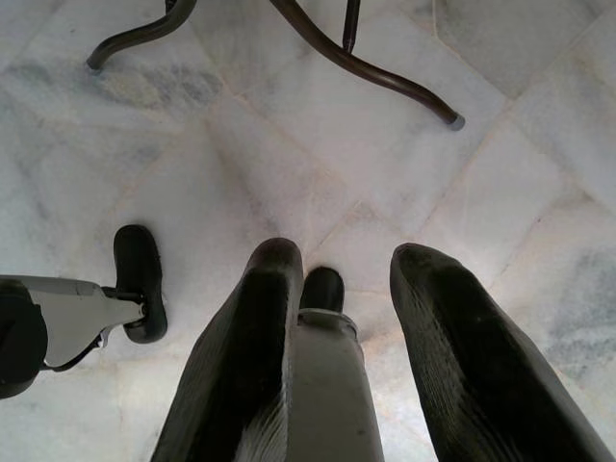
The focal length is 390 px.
range to the spot at pixel <585, 240> = 644 mm
dist the spot at pixel <324, 174> to the spot at pixel <229, 32> = 305 mm
the spot at pixel <115, 305> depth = 526 mm
the spot at pixel <539, 38> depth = 666 mm
